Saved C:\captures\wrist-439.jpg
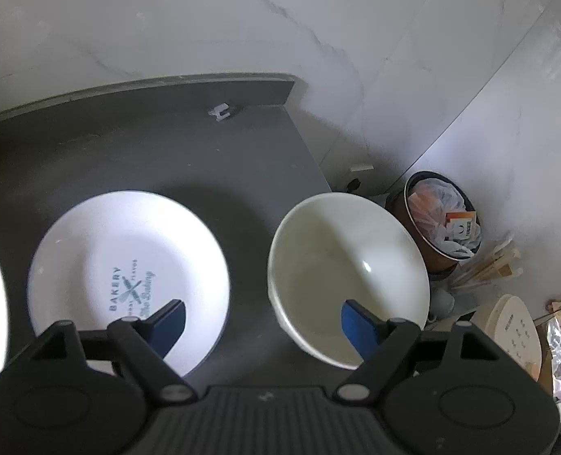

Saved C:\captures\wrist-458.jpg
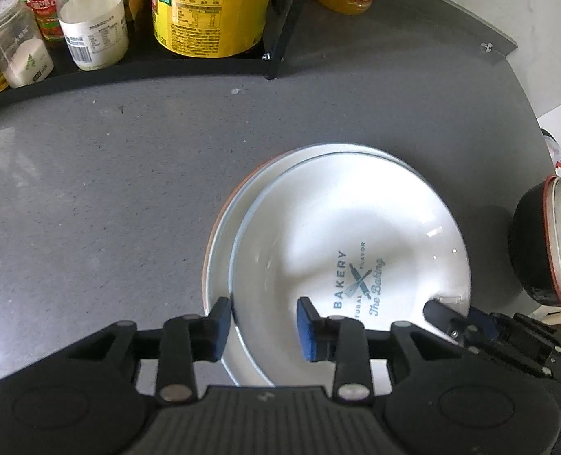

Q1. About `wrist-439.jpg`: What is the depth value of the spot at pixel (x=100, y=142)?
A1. Roughly 30.3 cm.

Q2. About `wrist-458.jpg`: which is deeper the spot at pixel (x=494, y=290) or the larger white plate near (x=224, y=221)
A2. Looks like the spot at pixel (x=494, y=290).

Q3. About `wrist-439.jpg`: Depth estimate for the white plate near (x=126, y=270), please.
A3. About 24.6 cm.

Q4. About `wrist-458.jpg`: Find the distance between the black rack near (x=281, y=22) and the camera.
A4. 19.7 cm from the camera.

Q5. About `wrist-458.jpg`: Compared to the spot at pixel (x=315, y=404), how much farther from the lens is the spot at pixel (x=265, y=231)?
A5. Around 12.5 cm deeper.

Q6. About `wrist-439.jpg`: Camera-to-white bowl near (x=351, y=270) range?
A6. Roughly 31.6 cm.

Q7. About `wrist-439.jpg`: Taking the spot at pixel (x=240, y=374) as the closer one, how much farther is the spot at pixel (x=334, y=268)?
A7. It's 7.8 cm deeper.

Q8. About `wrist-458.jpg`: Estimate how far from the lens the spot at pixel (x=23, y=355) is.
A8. 15.6 cm or so.

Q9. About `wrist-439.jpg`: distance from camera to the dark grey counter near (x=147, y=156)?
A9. I'd estimate 31.5 cm.

